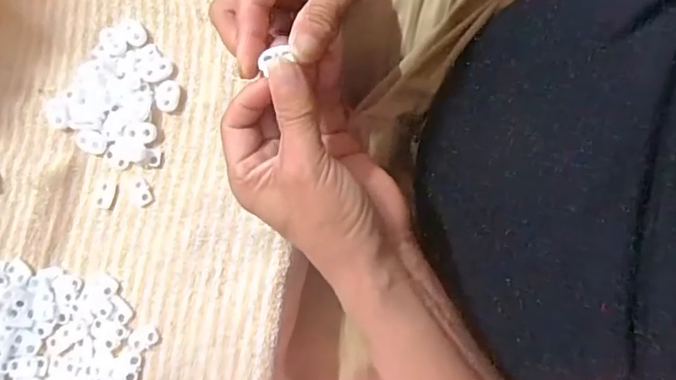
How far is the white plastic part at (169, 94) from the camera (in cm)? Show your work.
Endpoints: (168, 79), (168, 113)
True size ≈ 2.4 cm
Apparent size = 113 − 79 = 34 px
Focal length ≈ 510 px
Depth = focal length × true size ÷ apparent size = 510 × 2.4 ÷ 34 = 36.0 cm
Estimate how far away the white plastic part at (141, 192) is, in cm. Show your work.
Endpoints: (142, 178), (142, 207)
True size ≈ 2.0 cm
Apparent size = 207 − 178 = 29 px
Depth = focal length × true size ÷ apparent size = 510 × 2.0 ÷ 29 = 35.2 cm
